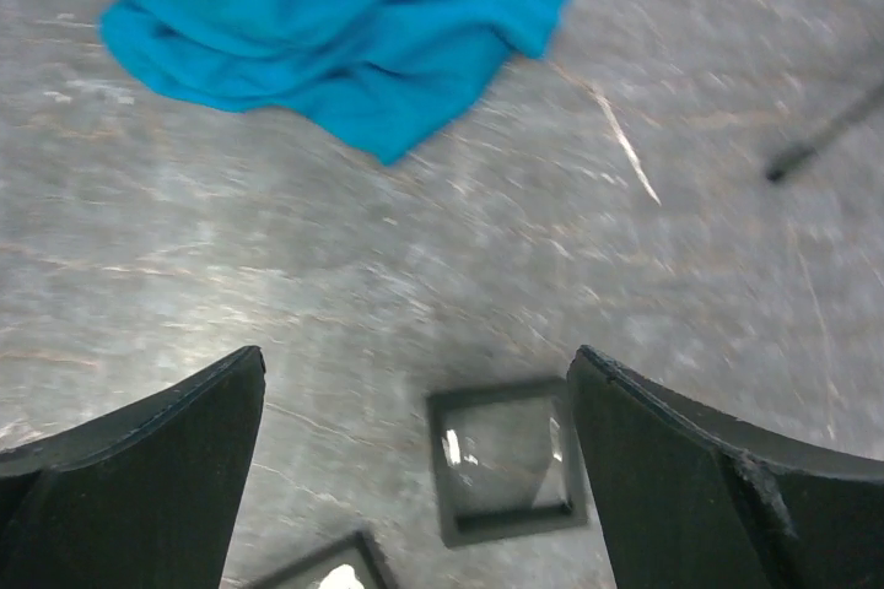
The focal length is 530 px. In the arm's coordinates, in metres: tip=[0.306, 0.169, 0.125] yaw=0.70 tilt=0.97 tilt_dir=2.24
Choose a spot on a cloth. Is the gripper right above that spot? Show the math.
Cloth: pixel (378, 66)
Going straight down, the gripper lands at: (407, 349)
Gap right in the picture ≈ -0.015 m
Gap up in the picture ≈ 0.138 m
Picture right, in the arm's axes = (cos(yaw), sin(yaw)) = (cos(0.70), sin(0.70)) = (0.765, 0.644)
Picture up, in the arm's axes = (-sin(yaw), cos(yaw)) = (-0.644, 0.765)
Move = gap right × picture right + gap up × picture up = -0.015 × (0.765, 0.644) + 0.138 × (-0.644, 0.765) = (-0.100, 0.096) m
Target = tip + move = (0.306, 0.169) + (-0.100, 0.096) = (0.206, 0.265) m
Distance to move = √((-0.100)² + 0.096²) = 0.139 m
Lined up (within 0.02 m)? 0.139 ≥ 0.02, so no
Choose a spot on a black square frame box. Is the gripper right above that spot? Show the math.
Black square frame box: pixel (468, 528)
Going straight down, the gripper lands at: (407, 349)
Gap right in the picture ≈ 0.029 m
Gap up in the picture ≈ -0.083 m
Picture right, in the arm's axes = (cos(yaw), sin(yaw)) = (cos(0.70), sin(0.70)) = (0.765, 0.644)
Picture up, in the arm's axes = (-sin(yaw), cos(yaw)) = (-0.644, 0.765)
Move = gap right × picture right + gap up × picture up = 0.029 × (0.765, 0.644) + (-0.083) × (-0.644, 0.765) = (0.076, -0.045) m
Target = tip + move = (0.306, 0.169) + (0.076, -0.045) = (0.382, 0.124) m
Distance to move = √(0.076² + (-0.045)²) = 0.088 m
Lined up (within 0.02 m)? 0.088 ≥ 0.02, so no
